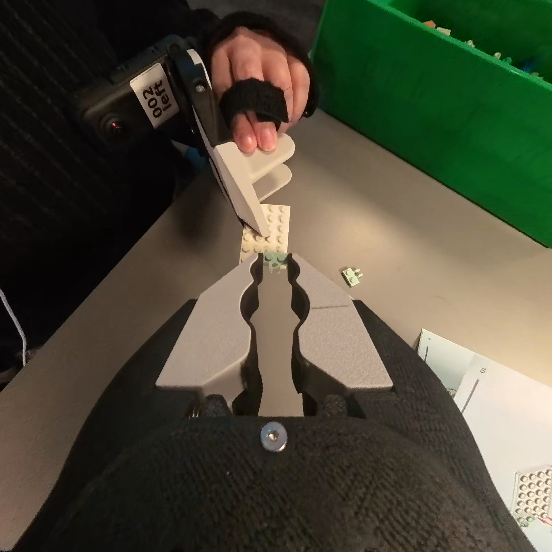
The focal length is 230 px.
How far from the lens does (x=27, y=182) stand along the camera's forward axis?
0.175 metres

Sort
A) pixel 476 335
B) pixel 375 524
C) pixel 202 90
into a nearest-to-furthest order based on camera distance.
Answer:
1. pixel 375 524
2. pixel 202 90
3. pixel 476 335

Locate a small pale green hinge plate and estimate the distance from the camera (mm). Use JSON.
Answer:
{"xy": [274, 259], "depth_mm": 154}

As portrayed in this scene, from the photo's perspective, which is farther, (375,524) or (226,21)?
(226,21)

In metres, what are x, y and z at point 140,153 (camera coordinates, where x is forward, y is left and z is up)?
(0.265, 0.155, 0.140)

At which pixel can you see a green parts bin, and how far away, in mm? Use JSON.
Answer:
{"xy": [433, 104], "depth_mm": 181}

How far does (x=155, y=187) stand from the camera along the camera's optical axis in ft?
0.941

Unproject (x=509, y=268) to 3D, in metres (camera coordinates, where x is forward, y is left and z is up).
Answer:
(0.211, -0.212, 0.007)

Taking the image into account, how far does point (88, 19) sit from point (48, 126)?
9.6 cm

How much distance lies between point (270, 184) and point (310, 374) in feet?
0.536

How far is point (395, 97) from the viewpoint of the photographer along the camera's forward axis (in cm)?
19.5

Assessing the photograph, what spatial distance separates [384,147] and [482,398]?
0.236 m

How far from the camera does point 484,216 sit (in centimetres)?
22.4

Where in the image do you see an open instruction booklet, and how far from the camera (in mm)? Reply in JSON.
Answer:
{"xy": [490, 397], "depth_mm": 134}

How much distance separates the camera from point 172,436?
5.0cm

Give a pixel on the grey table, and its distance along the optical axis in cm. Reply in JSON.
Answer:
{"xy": [358, 209], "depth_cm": 23.1}

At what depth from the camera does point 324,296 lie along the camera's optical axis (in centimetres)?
9.8

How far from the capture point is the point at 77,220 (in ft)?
0.707

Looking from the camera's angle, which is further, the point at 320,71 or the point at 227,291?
the point at 320,71

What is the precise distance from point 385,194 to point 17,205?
0.312 metres

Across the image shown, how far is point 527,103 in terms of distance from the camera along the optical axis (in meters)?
0.145
